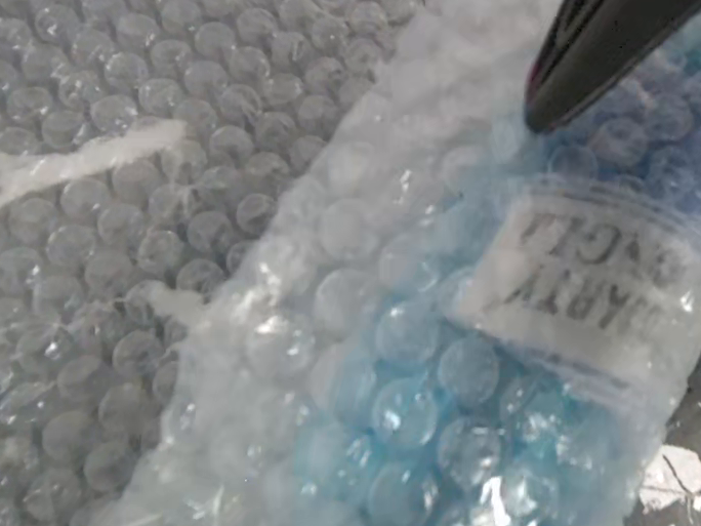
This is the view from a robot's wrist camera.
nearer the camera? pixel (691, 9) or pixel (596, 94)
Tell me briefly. Pixel (691, 9) is closest.
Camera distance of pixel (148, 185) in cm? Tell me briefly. 18.0 cm, roughly.
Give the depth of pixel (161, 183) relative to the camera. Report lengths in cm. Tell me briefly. 18.1 cm.
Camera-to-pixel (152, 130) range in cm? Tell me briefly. Approximately 18.6 cm.
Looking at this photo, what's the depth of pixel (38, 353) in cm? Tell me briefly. About 17.0 cm from the camera.
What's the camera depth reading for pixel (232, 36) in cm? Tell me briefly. I'd say 19.2 cm.
